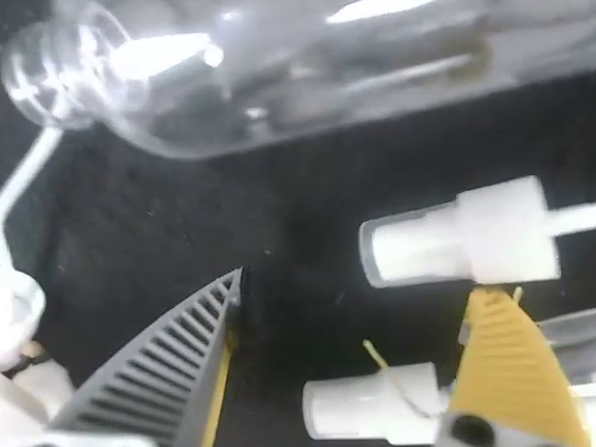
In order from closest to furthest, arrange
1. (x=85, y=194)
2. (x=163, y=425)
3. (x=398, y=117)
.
(x=163, y=425)
(x=398, y=117)
(x=85, y=194)

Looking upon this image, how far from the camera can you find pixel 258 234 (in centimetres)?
14.6

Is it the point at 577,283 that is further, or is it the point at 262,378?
the point at 262,378

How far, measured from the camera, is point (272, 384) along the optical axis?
0.593ft

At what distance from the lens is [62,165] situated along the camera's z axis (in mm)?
146

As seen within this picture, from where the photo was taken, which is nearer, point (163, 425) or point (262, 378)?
point (163, 425)

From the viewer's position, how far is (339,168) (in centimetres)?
12.9

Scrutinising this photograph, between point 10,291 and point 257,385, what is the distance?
95 millimetres

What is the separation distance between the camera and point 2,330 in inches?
6.67

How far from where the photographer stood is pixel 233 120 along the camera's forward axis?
12.5cm

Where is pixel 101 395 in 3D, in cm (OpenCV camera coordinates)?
(-3.5, 3.1, 8.5)

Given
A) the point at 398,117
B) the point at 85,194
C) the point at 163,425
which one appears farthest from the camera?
the point at 85,194

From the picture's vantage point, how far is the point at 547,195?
12.2cm

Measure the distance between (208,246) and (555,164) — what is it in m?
0.102

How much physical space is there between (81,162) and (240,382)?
10.0 cm

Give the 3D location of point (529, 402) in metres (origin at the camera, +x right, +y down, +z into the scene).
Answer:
(0.041, 0.032, 0.084)

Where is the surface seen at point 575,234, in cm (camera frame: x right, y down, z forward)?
(7.5, 0.3, 12.8)

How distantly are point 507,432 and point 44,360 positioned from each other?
188 mm

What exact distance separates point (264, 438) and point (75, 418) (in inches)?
5.24

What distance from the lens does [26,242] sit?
0.545ft

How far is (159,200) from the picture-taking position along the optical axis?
14.6 cm

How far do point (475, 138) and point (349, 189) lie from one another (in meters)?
0.035

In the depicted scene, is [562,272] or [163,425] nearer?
[163,425]
